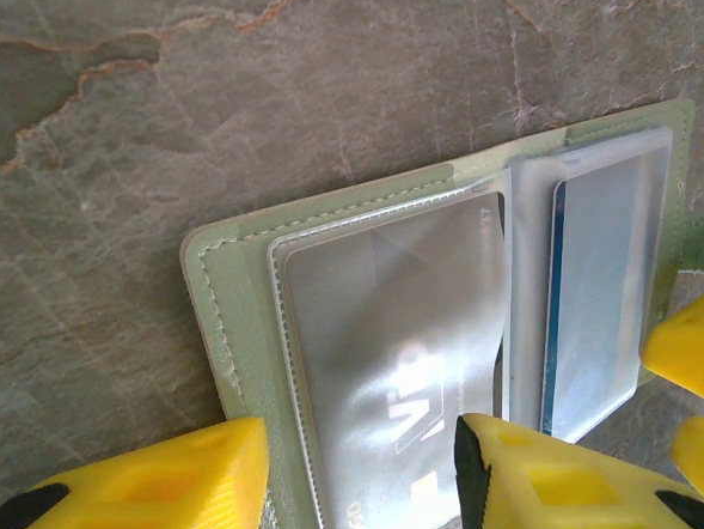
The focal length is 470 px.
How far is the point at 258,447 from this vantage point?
8.6cm

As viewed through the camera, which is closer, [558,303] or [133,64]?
[133,64]

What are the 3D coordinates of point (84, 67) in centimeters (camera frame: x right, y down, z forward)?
(-3.9, -2.9, 6.8)

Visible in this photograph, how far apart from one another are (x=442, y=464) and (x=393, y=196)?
73mm

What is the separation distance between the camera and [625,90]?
0.440ft

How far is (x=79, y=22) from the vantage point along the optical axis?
6.7cm

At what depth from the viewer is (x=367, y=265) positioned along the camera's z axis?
9.4cm

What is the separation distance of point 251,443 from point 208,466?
12 millimetres

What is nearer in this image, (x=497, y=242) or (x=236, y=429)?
(x=236, y=429)

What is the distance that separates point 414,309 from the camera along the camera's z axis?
102 millimetres

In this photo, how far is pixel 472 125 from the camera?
0.109 m

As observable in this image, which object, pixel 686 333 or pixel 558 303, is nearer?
pixel 558 303

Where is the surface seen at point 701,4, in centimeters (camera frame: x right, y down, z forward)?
(10.6, -7.9, 14.1)

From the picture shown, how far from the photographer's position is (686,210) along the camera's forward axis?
171 millimetres

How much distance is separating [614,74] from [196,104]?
4.54 inches

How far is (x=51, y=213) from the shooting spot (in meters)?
0.071

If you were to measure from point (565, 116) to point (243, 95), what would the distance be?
0.288 feet

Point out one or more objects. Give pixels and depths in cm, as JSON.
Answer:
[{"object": "dark card", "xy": [409, 385], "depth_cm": 10.7}]
